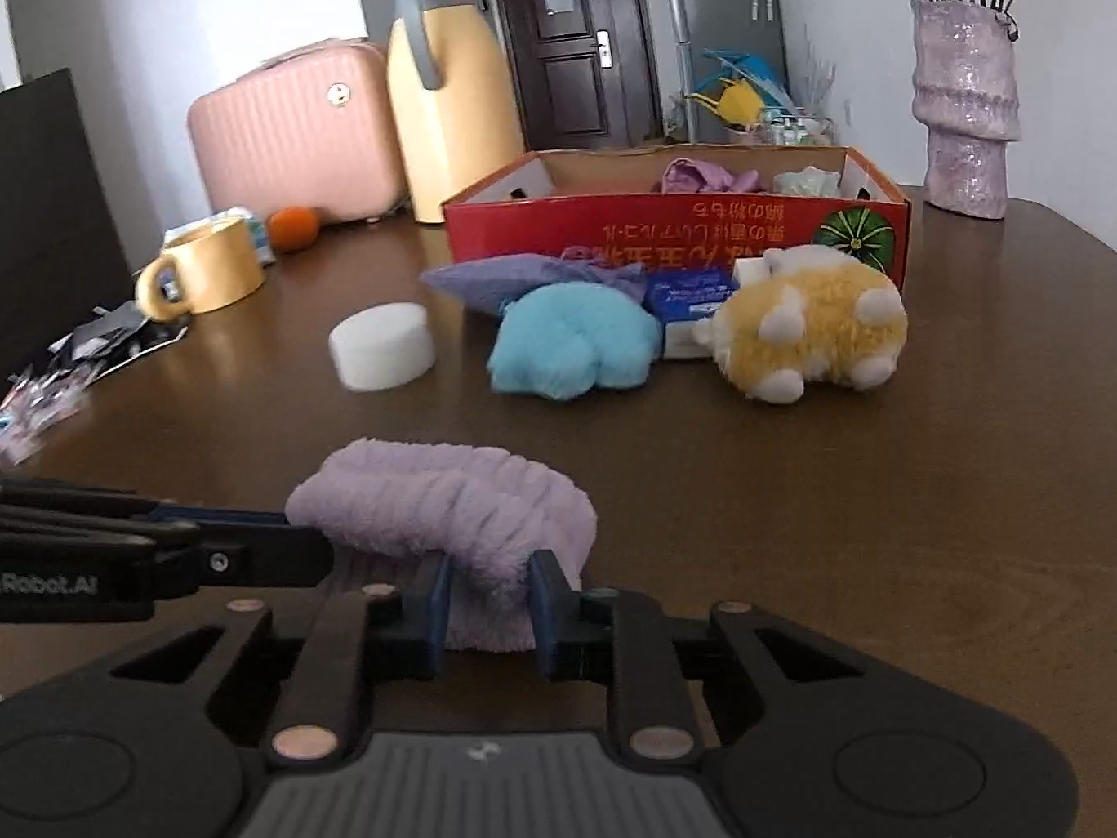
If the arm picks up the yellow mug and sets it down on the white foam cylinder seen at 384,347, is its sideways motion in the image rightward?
yes

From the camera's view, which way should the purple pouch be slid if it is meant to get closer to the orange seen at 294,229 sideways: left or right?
left

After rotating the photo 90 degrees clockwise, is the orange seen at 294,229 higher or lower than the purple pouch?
higher

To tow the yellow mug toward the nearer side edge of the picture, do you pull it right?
no

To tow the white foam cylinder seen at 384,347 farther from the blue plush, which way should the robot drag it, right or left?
left

